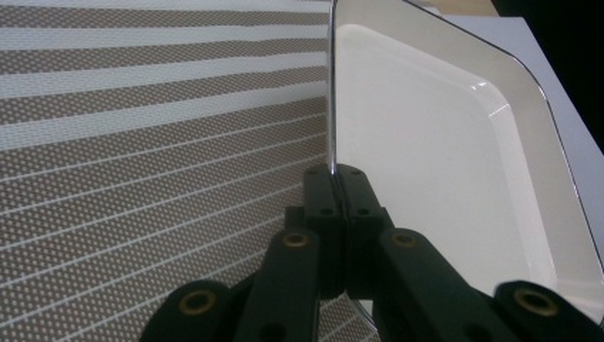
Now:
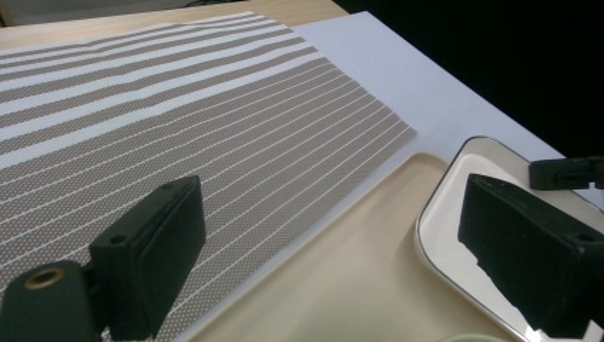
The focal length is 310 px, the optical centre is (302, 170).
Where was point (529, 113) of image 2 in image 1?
out of view
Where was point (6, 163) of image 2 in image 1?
[83, 129]
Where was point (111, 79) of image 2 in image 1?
[234, 28]
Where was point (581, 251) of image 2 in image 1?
on the gripper
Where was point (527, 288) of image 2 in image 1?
on the gripper
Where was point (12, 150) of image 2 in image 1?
[93, 109]
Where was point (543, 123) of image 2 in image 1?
out of view
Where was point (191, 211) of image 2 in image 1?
on the gripper
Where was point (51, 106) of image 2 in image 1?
[154, 50]
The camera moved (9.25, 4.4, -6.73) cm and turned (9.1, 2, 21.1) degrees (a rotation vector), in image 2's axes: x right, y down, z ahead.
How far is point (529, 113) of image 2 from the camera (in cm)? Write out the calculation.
Same point in image 1: out of view, so can't triangulate
Depth by eye ~ 73.5 cm
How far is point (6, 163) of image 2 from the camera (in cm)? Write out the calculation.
Same point in image 1: (83, 129)
Lens distortion: small
With the camera's turn undone = (83, 129) rotated by (-9.1, -2, -21.1) degrees = (73, 264)
Parallax in y = 264 - 163 = 101 px
Pixels from centre = 264 - 170 = 94 px
Depth = (focal length * move down - pixels from centre * move ahead) / parallax = (310 * 4.4 - 94 * (-6.73)) / 101 = (1364 - (-632.62)) / 101 = 1996.62 / 101 = 19.8 cm
